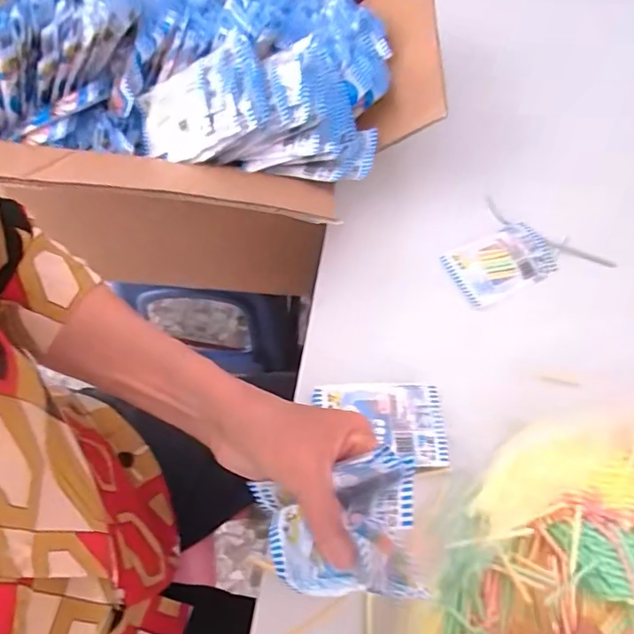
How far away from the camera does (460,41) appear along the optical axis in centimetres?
112.5

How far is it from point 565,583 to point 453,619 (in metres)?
0.080

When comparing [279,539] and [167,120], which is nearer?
[279,539]

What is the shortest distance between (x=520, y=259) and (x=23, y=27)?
1.828 ft

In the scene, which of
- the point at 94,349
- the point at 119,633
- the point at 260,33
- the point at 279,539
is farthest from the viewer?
the point at 260,33

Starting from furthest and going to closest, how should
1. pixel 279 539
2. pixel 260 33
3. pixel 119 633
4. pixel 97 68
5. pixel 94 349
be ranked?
1. pixel 97 68
2. pixel 260 33
3. pixel 119 633
4. pixel 94 349
5. pixel 279 539

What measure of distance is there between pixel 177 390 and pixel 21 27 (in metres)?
0.448

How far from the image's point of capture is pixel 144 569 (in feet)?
1.421

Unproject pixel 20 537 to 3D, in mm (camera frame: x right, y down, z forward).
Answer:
(-146, 109, 261)

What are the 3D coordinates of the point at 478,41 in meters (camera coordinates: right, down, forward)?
(0.338, -0.576, 1.106)

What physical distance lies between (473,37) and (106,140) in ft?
2.852

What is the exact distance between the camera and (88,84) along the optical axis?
0.554 metres

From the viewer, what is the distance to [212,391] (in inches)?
13.02

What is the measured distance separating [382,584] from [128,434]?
0.343 m

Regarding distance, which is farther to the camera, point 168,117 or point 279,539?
point 168,117

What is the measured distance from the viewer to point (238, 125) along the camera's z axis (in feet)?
1.577

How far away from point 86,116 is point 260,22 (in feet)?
0.689

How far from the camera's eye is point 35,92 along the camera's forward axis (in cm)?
58.6

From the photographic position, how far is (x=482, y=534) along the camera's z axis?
0.384m

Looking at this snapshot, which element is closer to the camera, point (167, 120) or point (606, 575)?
point (606, 575)

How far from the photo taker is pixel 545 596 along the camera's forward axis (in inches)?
13.78

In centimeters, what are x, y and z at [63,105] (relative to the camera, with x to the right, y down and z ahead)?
(-26.6, -22.1, 55.5)

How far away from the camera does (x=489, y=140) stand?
4.188 ft
